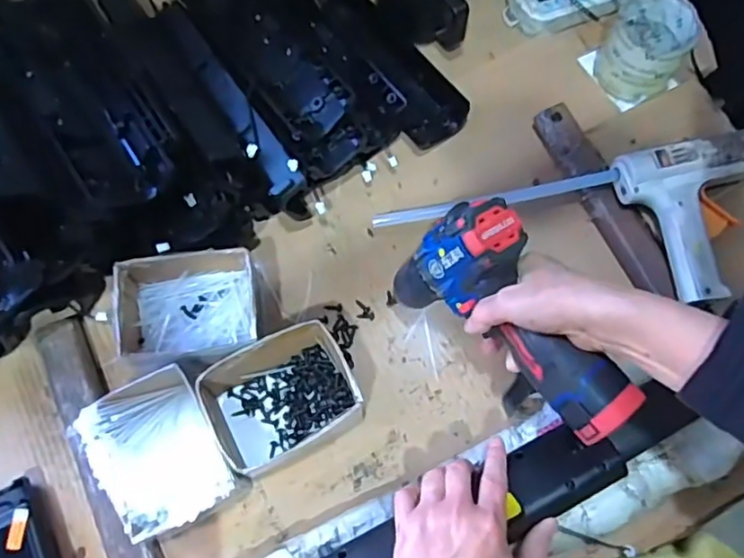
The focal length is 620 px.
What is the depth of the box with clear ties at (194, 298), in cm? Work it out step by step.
Opposite edges: (113, 304), (258, 304)
Actual size ≈ 13.0 cm
Size in pixels = 258 − 113 = 145 px
Distance from the camera = focal length × actual size ÷ size in pixels = 620 × 13.0 ÷ 145 = 55.6 cm
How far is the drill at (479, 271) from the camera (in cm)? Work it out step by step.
Opposite edges: (426, 232), (645, 400)
Actual size ≈ 21.8 cm
Size in pixels = √((645 − 426)² + (400 − 232)²) = 276 px
Distance from the camera = focal length × actual size ÷ size in pixels = 620 × 21.8 ÷ 276 = 49.0 cm
